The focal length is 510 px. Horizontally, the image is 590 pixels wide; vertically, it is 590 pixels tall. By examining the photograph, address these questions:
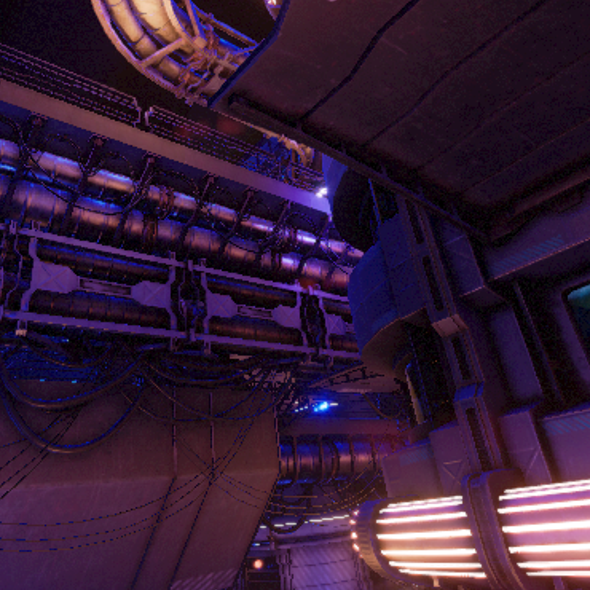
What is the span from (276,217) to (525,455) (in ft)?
42.9

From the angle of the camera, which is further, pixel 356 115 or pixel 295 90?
pixel 356 115

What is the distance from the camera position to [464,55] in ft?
13.6

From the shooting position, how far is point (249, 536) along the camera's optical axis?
19995mm

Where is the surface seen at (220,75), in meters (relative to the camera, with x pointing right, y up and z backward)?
(-2.86, 8.46, -18.42)

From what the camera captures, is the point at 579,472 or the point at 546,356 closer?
the point at 579,472

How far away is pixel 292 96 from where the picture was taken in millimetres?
4282

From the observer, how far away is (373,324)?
8394 mm

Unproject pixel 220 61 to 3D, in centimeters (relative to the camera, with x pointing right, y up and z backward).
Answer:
(-267, 841, -1712)

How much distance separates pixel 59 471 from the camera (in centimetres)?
1455

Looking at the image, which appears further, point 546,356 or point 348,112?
point 546,356

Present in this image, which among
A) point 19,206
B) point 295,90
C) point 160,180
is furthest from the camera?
point 160,180

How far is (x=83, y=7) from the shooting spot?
58875 mm

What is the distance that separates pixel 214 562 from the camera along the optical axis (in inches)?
765

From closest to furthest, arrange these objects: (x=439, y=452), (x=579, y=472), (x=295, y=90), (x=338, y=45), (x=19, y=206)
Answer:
(x=338, y=45), (x=295, y=90), (x=579, y=472), (x=439, y=452), (x=19, y=206)

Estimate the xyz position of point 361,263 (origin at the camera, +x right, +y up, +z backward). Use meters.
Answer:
(1.11, 0.59, -8.74)

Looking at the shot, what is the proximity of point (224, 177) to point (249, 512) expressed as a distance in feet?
39.2

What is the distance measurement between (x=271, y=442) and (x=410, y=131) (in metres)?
16.3

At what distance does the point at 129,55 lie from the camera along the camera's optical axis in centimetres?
1632

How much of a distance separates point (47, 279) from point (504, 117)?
1116 centimetres

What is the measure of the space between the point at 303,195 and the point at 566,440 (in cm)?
1285

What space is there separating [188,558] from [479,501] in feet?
51.1

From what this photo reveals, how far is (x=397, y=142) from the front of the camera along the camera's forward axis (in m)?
5.18
